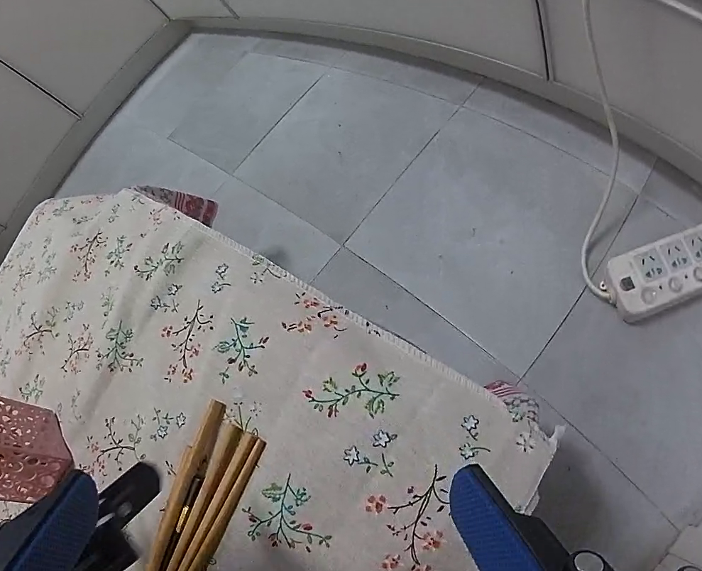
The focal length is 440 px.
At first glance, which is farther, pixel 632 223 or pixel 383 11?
pixel 383 11

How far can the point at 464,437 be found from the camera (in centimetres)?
20.7

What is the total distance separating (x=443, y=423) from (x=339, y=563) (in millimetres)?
92

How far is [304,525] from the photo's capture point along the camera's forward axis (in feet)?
0.70

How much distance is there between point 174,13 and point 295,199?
862 millimetres

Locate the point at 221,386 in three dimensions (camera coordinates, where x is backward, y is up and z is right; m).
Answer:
(-0.271, -0.065, -0.084)

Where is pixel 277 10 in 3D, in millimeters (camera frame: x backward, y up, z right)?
(-766, 574, -120)

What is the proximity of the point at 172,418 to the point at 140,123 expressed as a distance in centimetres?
102.6

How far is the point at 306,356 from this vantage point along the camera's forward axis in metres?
0.26

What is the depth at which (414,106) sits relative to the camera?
0.67 m

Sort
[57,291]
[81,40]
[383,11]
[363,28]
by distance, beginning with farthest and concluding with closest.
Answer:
[81,40], [363,28], [383,11], [57,291]

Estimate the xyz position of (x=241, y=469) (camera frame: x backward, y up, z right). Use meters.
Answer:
(-0.240, -0.110, -0.064)

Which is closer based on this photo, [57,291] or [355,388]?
[355,388]

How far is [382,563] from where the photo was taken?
0.19m

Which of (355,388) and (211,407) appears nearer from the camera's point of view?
(355,388)

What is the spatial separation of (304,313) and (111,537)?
0.18 m

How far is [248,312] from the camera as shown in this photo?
28.5 cm

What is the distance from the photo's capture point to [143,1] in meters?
0.99

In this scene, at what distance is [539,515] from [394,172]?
0.49 meters

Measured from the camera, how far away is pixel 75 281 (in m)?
0.39

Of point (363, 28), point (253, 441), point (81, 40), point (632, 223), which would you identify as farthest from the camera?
point (81, 40)

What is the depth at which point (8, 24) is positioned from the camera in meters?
0.73

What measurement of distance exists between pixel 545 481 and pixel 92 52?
140.1cm
